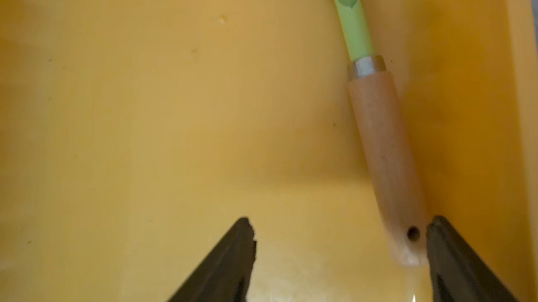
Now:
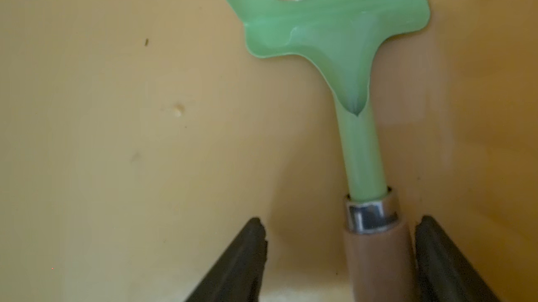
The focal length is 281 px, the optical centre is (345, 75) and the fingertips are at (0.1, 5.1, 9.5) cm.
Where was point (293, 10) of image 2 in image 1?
out of view
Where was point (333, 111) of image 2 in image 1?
[335, 11]
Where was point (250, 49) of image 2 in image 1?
out of view
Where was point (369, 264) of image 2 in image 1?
[366, 93]
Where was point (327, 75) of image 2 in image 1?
out of view
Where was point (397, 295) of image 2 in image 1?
[385, 112]
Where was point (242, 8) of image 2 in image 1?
out of view
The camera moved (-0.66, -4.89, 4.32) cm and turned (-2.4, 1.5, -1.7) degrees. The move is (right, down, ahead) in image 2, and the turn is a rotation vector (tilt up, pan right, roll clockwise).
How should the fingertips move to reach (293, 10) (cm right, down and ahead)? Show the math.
Match in image 1: out of view, so can't triangulate
Estimated depth ≈ 10.1 cm
Right of the camera = (x − centre x) × depth / focal length = (293 − 345) × 10.1 / 281 = -1.9 cm
Down from the camera = (y − centre y) × depth / focal length = (10 − 75) × 10.1 / 281 = -2.3 cm
Offset = (right, down, depth) − fingertips = (-1.9, -2.3, 10.1) − (0.1, 5.1, 9.5) = (-2.0, -7.4, 0.6) cm
Is that point where the fingertips would close? no
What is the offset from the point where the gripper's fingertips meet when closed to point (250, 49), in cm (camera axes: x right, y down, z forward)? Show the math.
Match in image 1: out of view, so can't triangulate
Estimated depth ≈ 10.5 cm
Right of the camera = (x − centre x) × depth / focal length = (250 − 345) × 10.5 / 281 = -3.5 cm
Down from the camera = (y − centre y) × depth / focal length = (49 − 75) × 10.5 / 281 = -1.0 cm
Offset = (right, down, depth) − fingertips = (-3.5, -1.0, 10.5) − (0.1, 5.1, 9.5) = (-3.6, -6.1, 1.0) cm
Is that point where the fingertips would close? no
